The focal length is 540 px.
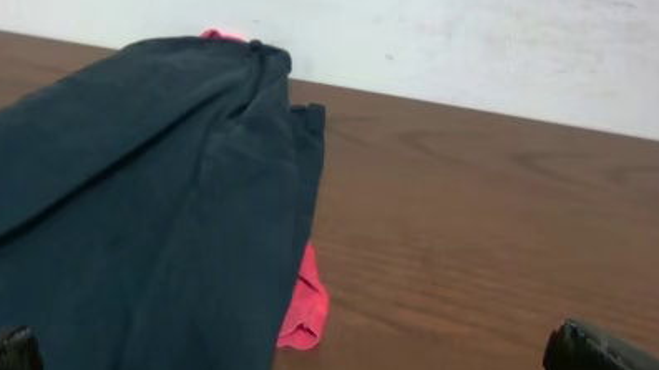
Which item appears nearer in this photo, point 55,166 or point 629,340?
point 55,166

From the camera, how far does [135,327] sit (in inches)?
10.50

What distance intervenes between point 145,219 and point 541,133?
0.44 m

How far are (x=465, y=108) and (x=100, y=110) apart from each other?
0.40 metres

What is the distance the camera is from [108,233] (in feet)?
1.00

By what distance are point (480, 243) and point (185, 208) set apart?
0.714 feet

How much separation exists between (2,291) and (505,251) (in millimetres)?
327

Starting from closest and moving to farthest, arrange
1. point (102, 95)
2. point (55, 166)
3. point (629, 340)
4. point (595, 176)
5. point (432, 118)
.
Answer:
point (55, 166) → point (629, 340) → point (102, 95) → point (595, 176) → point (432, 118)

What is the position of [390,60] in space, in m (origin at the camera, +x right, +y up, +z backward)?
(0.067, 0.138, -0.596)

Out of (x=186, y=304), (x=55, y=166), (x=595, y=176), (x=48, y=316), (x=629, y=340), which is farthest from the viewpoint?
(x=595, y=176)

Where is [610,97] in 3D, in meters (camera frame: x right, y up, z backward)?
(0.307, 0.097, -0.604)

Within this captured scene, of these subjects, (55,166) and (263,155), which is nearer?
(55,166)

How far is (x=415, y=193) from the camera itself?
452 mm

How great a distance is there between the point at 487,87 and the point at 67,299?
48.7 cm

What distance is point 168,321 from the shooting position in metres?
0.28

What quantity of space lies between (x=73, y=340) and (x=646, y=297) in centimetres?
36.8

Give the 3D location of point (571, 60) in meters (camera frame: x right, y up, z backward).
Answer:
(0.257, 0.133, -0.583)

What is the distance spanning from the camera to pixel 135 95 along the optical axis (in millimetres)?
400

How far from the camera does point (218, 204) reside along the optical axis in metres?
0.34

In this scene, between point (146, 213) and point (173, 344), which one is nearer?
point (173, 344)

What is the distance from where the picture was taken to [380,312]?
334 mm

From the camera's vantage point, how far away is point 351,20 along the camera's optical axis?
0.57 meters

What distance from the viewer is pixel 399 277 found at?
14.29 inches
